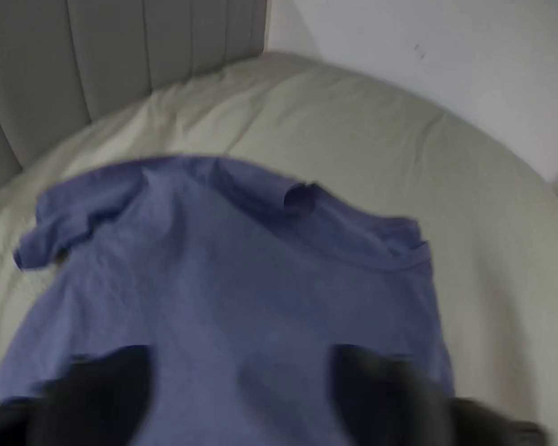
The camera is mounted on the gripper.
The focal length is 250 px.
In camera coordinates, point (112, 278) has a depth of 0.17 m.
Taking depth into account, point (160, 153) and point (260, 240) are 0.20 m apart.
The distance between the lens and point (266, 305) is 0.19 m.
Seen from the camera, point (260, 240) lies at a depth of 0.23 m.
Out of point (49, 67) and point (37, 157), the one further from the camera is point (37, 157).
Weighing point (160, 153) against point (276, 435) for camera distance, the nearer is point (276, 435).
